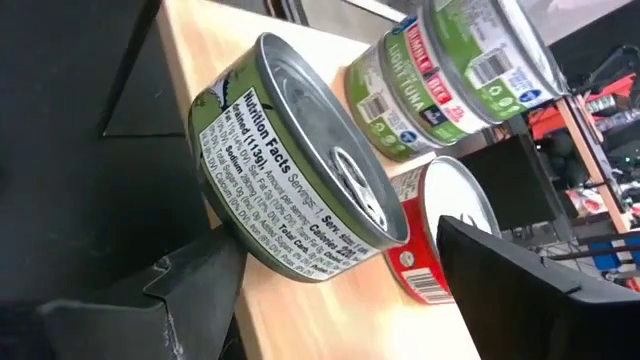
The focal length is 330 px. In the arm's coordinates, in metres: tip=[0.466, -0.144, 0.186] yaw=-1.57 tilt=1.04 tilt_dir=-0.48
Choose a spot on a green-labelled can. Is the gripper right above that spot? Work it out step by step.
Green-labelled can: pixel (290, 190)
Spot straight below the gripper: (174, 300)
Gap right in the picture ≈ -0.031 m (measured parallel to the ground, though from here the point appears right of the landing spot)
Gap up in the picture ≈ 0.000 m
Picture right, in the arm's axes = (cos(yaw), sin(yaw)) = (cos(-1.57), sin(-1.57)) = (0.001, -1.000)
Picture up, in the arm's axes = (-sin(yaw), cos(yaw)) = (1.000, 0.001)
Move = gap right × picture right + gap up × picture up = -0.031 × (0.001, -1.000) + 0.000 × (1.000, 0.001) = (0.000, 0.031) m
New position = tip + move = (0.466, -0.144) + (0.000, 0.031) = (0.466, -0.113) m
Distance to move = √(0.000² + 0.031²) = 0.031 m
Lined up (within 0.02 m)? 0.031 ≥ 0.02, so no
